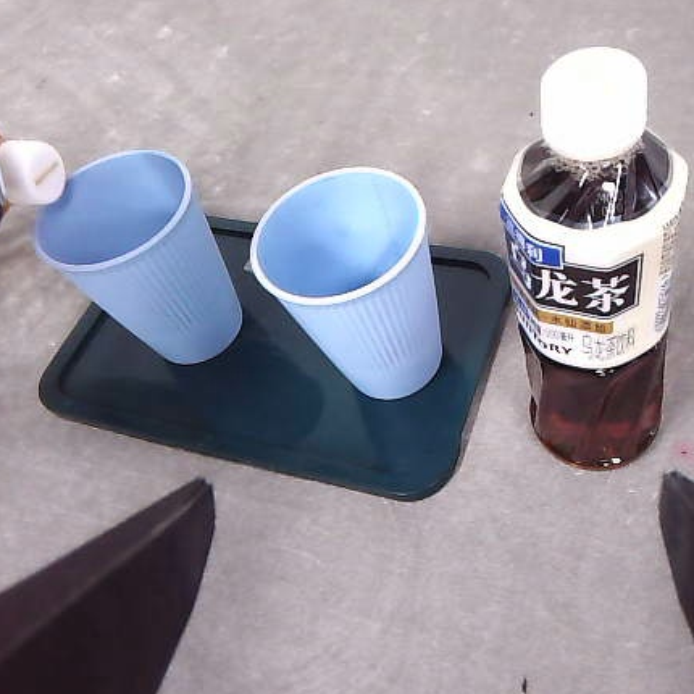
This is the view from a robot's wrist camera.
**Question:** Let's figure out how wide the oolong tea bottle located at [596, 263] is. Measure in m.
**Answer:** 0.056 m.

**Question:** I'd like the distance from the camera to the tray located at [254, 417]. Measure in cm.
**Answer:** 41.0 cm.

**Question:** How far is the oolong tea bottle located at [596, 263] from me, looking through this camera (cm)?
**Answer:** 23.1 cm.

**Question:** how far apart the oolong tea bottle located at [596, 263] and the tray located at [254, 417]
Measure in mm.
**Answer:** 246 mm.

